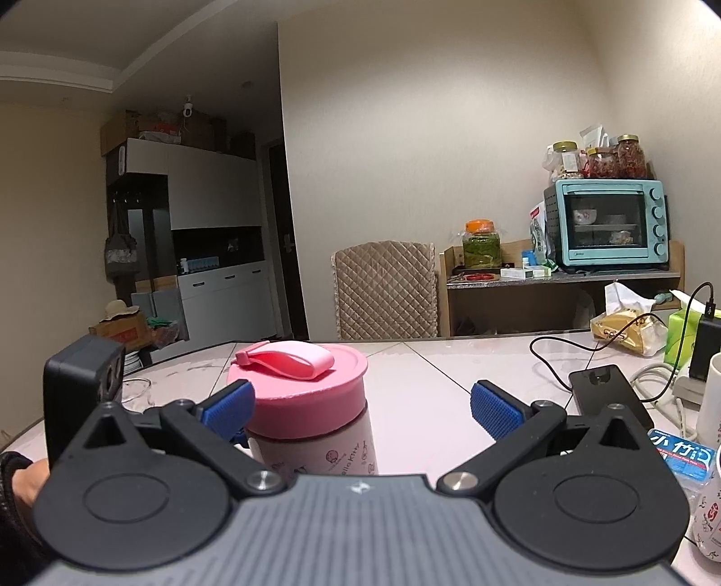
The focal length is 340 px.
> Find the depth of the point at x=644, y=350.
roughly 38 cm
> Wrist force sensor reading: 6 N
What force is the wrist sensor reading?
6 N
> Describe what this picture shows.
A black gripper with blue pads is next to a pink-lidded jar on a light tiled table, with a chair, a toaster oven on a shelf and cabinets in the background.
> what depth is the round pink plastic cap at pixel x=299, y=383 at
roughly 18 cm
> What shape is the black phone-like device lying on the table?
Rectangular with rounded corners
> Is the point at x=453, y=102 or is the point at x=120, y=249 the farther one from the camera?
the point at x=120, y=249
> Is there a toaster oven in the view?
Yes, there is.
